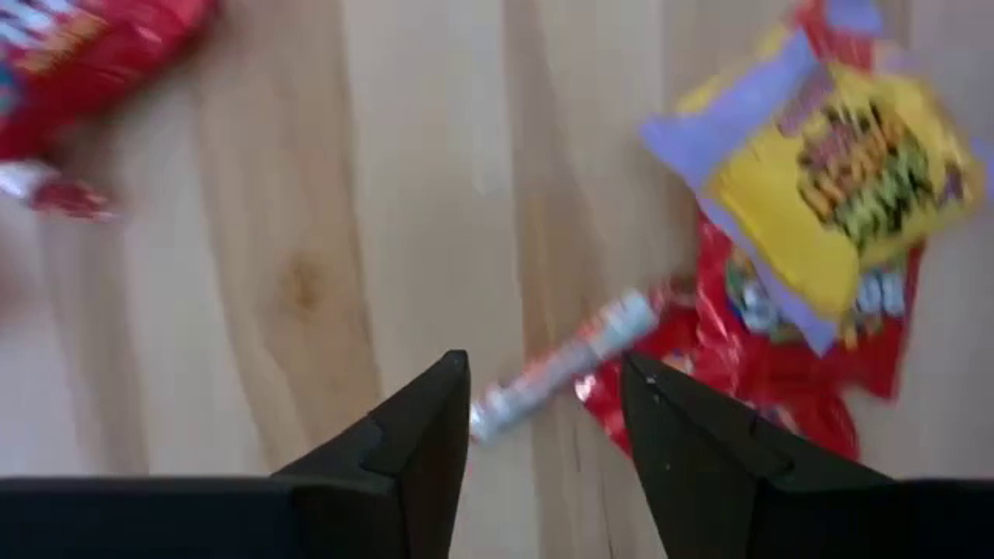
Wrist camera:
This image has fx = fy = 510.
> If you tore the picture into two strips with a vertical tear separating the yellow packet at [833, 171] from the pinkish stick at [563, 368], which strip would the pinkish stick at [563, 368] be on, the right or left strip?
a: left b: right
a
> Suppose the pinkish stick at [563, 368] gets packed so it sits right over the yellow packet at [833, 171]. In the photo, does the pinkish stick at [563, 368] move right or left?
a: right b: left
a
> With y measured downward from the top of the image, whose center has the higher y number, the pinkish stick at [563, 368] or the yellow packet at [833, 171]?
a: the yellow packet b: the pinkish stick
b
> After a vertical flip of this frame, where would the red packet at [777, 365] appear: left or right?
a: left b: right
b
> Which border of the frame, left or right, lies furthest from the red packet at [777, 365]?
a: left b: right
a
